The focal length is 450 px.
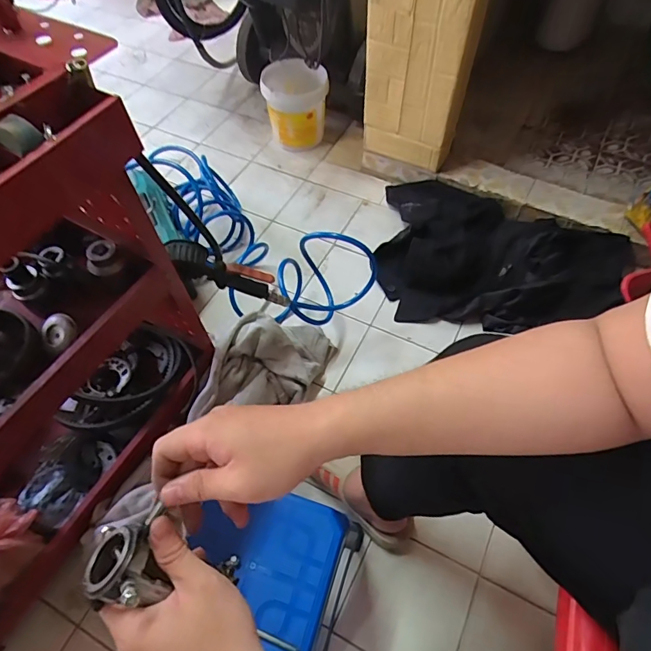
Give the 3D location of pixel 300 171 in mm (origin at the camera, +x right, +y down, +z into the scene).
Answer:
(-80, -499, 1454)

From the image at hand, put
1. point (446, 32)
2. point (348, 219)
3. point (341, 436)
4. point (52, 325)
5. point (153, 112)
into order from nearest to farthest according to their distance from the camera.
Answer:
point (341, 436) < point (52, 325) < point (446, 32) < point (348, 219) < point (153, 112)

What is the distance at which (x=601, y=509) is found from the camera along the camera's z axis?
35.9 centimetres

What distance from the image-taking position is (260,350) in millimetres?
959

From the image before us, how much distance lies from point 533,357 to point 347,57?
1.23 meters

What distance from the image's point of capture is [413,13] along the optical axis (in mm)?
1024

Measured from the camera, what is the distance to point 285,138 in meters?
1.50

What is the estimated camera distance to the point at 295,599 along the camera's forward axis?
0.60 meters

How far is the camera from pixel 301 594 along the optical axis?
0.60 m

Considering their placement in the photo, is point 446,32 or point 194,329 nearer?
point 194,329

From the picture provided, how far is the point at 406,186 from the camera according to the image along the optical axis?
1.38 metres

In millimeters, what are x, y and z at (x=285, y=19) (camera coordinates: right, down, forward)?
(-120, -912, 1340)

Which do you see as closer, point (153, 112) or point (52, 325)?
point (52, 325)

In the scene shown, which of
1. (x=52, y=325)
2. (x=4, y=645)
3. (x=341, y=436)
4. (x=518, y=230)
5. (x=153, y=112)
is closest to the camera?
(x=341, y=436)

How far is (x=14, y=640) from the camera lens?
79.2 centimetres

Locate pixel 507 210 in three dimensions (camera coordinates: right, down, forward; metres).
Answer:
(0.525, -0.331, 1.298)

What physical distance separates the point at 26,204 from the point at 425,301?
33.48 inches

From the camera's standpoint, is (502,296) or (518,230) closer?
(502,296)

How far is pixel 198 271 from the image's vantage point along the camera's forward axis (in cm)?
77.4

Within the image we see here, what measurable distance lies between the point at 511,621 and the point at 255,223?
1.11 meters

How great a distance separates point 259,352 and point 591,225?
38.73 inches

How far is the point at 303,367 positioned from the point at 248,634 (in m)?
0.67

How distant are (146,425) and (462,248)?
84.6 centimetres
